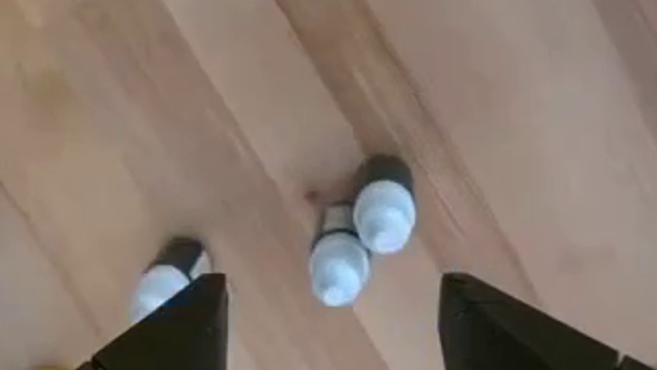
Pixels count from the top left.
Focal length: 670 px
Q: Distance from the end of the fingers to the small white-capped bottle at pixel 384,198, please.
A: The small white-capped bottle at pixel 384,198 is 84 millimetres away.
